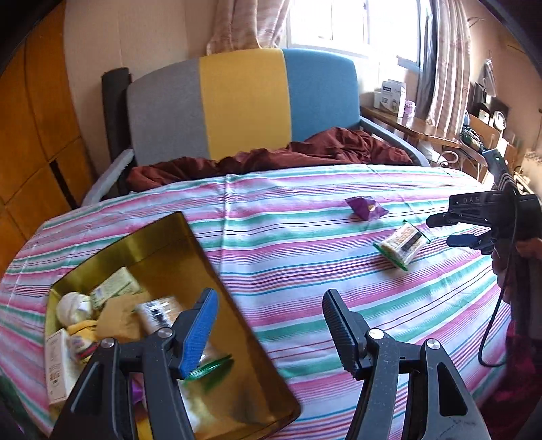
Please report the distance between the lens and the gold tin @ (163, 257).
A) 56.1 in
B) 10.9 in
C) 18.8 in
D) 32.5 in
B
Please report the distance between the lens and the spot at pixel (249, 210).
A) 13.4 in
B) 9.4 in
A
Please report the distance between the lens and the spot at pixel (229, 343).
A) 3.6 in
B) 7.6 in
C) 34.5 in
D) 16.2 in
B
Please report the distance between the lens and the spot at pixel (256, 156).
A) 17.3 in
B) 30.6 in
A
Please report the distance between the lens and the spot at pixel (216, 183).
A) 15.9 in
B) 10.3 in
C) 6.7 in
A
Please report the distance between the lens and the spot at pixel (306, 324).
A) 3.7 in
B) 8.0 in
B
